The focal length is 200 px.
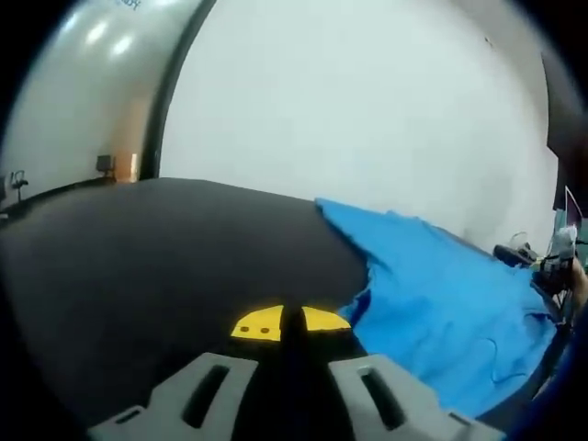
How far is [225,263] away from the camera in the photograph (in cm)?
17.4

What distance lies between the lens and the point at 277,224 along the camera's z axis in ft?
1.01

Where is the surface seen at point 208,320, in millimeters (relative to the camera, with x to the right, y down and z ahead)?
(-58, 64, 104)

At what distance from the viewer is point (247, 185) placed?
0.62 meters

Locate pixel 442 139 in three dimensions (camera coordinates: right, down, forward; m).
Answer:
(0.609, -0.344, 0.601)

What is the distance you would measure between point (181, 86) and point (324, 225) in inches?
27.39

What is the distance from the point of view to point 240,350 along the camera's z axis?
0.06 metres

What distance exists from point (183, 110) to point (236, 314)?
2.306ft

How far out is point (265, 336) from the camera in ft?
0.24

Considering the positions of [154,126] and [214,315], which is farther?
[154,126]

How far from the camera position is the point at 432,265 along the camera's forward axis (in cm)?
23.5

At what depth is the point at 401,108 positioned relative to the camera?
0.57 metres

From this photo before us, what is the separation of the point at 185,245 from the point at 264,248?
9.0 centimetres

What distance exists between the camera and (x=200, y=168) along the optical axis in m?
0.59

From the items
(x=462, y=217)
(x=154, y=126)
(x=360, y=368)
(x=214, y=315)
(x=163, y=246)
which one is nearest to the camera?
(x=360, y=368)

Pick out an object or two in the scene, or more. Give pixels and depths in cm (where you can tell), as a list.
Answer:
- plain white wall (367, 110): 56.8 cm
- black table (156, 257): 14.6 cm
- bright blue cloth (441, 294)

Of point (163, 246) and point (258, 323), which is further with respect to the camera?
point (163, 246)

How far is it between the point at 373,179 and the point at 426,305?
568mm
